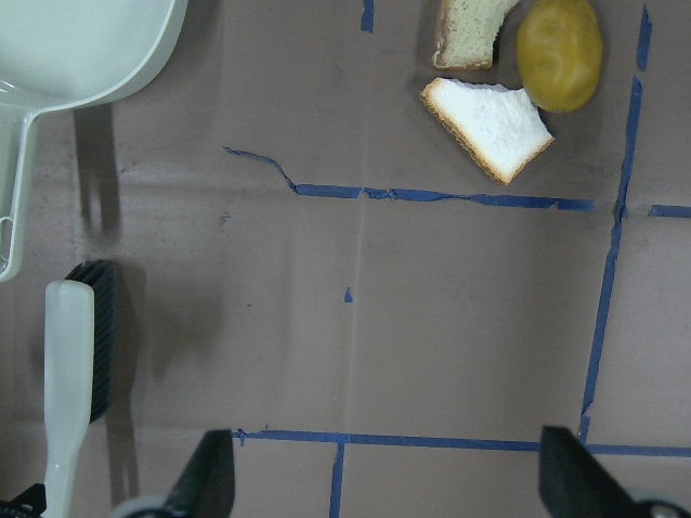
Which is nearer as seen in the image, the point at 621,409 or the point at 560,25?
the point at 560,25

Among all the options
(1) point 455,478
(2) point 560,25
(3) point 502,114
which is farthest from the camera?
(1) point 455,478

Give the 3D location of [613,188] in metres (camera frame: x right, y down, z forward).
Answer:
(0.241, -0.064, 0.452)

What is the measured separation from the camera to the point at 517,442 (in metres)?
0.497

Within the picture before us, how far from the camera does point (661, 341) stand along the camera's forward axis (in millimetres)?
479

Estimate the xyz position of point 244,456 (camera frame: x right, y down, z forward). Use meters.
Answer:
(-0.100, 0.195, 0.498)

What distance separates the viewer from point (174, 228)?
456mm

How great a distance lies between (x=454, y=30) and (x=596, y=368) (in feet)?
1.107

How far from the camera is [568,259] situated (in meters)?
0.463

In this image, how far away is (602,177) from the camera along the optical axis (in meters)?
0.450

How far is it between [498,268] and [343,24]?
0.834 ft

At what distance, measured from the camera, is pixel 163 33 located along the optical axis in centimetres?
38.2

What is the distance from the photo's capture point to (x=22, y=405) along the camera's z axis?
0.489 metres

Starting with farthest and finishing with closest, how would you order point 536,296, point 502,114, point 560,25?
1. point 536,296
2. point 502,114
3. point 560,25

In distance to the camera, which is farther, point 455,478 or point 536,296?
point 455,478

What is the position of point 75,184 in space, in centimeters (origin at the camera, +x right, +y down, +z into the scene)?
(-24.0, -6.6, 44.8)

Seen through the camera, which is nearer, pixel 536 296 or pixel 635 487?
pixel 536 296

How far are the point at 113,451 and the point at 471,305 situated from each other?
37.8cm

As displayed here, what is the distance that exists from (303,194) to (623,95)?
0.293 metres

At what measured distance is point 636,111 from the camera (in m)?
0.440

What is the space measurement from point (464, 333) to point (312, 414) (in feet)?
0.544

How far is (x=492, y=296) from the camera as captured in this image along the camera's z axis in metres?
0.469

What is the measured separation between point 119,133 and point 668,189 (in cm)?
49.1
